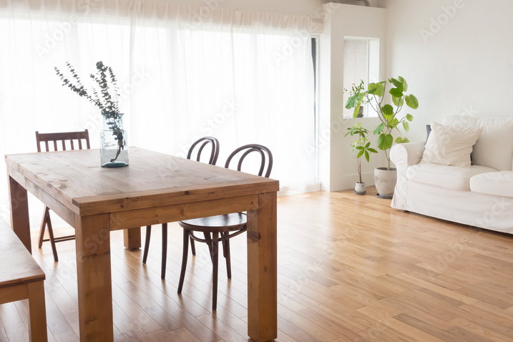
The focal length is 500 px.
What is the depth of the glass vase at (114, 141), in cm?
267.6
